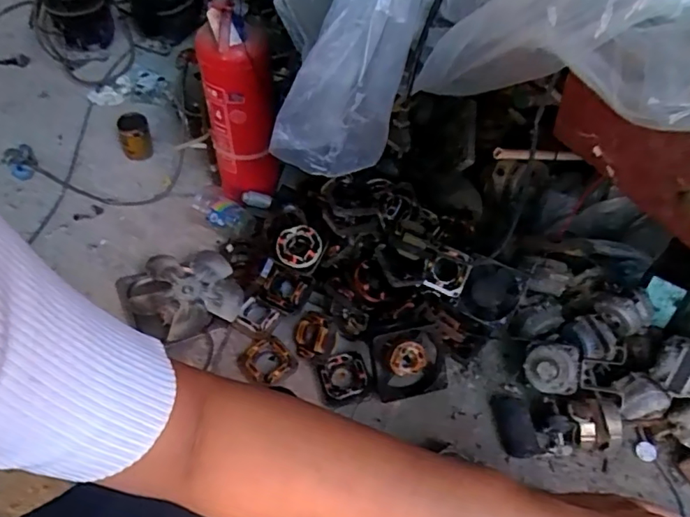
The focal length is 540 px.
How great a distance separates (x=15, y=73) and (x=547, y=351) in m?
1.403

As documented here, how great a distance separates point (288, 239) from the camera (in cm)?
96.0

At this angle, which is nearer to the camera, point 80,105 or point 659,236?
point 659,236

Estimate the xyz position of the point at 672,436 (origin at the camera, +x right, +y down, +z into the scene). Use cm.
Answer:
(52.5, 28.5, 86.7)

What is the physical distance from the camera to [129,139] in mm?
1182

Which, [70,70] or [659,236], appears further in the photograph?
[70,70]

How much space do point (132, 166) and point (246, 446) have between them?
3.334 feet

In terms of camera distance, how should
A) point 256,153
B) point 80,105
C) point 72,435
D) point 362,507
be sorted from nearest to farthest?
point 72,435 → point 362,507 → point 256,153 → point 80,105

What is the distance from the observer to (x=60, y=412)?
24.8cm

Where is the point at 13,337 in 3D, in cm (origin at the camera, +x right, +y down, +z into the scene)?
(-13.4, 3.2, 21.9)

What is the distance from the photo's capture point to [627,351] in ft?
3.026

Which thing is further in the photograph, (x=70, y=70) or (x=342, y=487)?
(x=70, y=70)

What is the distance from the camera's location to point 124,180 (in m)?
1.176

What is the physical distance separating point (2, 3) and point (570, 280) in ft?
5.504

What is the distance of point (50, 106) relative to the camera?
130.2 cm

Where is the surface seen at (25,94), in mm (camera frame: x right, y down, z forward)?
(-782, -401, 1322)

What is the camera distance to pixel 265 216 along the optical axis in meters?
1.129

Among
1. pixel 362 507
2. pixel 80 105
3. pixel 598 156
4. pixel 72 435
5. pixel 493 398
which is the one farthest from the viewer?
pixel 80 105

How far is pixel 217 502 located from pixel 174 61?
1.375 metres

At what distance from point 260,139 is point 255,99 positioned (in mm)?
87

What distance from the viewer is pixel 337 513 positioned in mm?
310

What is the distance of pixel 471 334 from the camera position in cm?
96.6

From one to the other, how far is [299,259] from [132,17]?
3.115 ft
